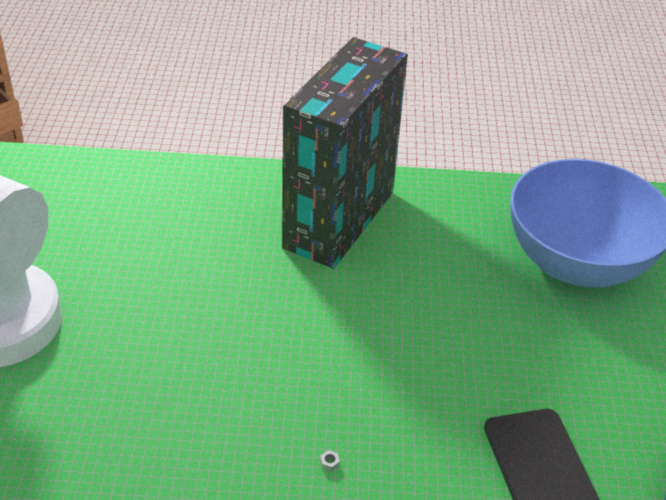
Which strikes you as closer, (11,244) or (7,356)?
(11,244)

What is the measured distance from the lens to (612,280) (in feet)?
3.416

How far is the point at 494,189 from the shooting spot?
1219mm

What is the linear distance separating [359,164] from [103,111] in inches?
64.20

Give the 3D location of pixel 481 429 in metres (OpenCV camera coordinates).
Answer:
(0.143, 0.173, 0.950)

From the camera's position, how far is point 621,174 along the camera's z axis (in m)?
1.139

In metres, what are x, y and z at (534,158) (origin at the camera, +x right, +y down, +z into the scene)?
(0.503, -0.228, 2.467)

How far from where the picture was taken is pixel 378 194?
3.784ft

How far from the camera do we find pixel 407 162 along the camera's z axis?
2436 mm

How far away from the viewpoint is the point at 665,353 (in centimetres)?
103.1

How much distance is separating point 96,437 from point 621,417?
0.507m

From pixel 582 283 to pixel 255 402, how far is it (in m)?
0.372

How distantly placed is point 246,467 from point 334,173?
30.8cm

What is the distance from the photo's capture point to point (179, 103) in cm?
257.8

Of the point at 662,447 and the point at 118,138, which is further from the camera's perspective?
the point at 118,138

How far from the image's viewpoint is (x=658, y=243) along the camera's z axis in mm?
1090

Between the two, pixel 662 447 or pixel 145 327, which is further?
pixel 145 327
